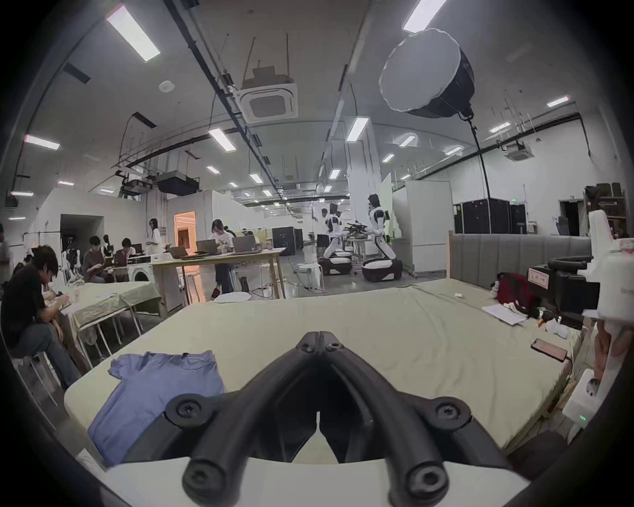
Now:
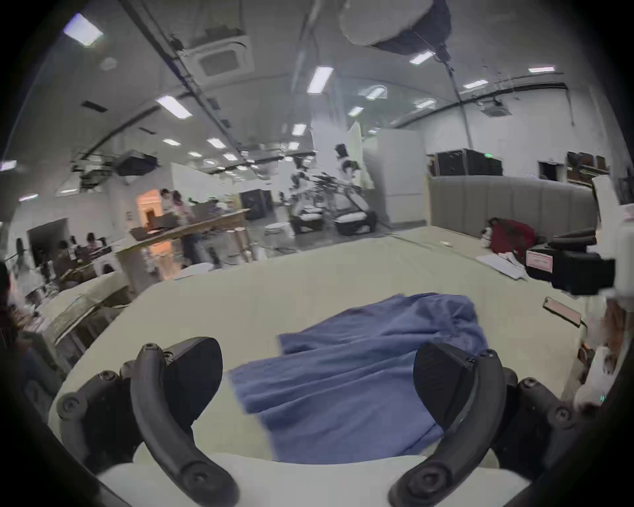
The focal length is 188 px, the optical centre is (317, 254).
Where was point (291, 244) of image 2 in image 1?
[319, 284]
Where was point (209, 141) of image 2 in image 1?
[250, 175]
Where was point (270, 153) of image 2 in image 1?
[305, 193]
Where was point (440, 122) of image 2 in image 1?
[468, 170]
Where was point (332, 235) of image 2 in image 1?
[358, 280]
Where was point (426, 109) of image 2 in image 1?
[454, 156]
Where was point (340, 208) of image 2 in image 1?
[368, 253]
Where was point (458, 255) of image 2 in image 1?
[467, 307]
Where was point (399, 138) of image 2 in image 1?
[428, 189]
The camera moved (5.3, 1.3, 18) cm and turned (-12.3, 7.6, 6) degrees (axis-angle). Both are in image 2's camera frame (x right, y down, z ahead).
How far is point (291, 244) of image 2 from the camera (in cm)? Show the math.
Same point in image 1: (319, 284)
Lens distortion: small
With the camera's turn undone = (319, 284) rotated by (12.3, -7.6, -6) degrees = (295, 244)
Shift in x = 295 - 291 = 4 px, too small to triangulate
Depth by eye ≈ 317.7 cm
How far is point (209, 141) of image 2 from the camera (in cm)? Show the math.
Same point in image 1: (250, 175)
Lens distortion: too large to triangulate
Depth by eye ≈ 567.6 cm
